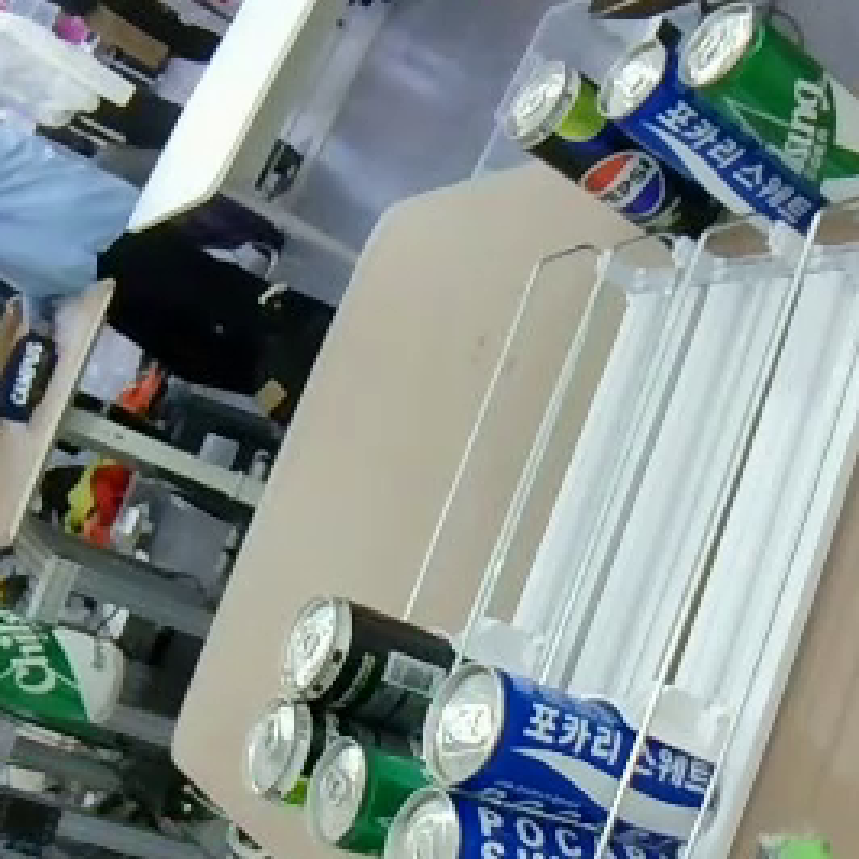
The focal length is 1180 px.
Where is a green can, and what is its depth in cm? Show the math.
Position in the image: (363, 783)
Endpoints: (336, 848), (385, 750)
Size in pixels = √((385 - 336)² + (848 - 750)²) = 110 px
Real size ≈ 5.1 cm
Distance from the camera = focal length × real size / size in pixels = 1180 × 5.1 / 110 = 54.7 cm
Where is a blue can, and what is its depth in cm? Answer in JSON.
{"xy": [644, 98], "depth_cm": 55.4}
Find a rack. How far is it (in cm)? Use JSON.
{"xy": [657, 595], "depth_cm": 61.2}
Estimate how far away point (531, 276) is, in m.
0.853
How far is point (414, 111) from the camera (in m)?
3.683
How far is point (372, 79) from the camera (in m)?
4.153
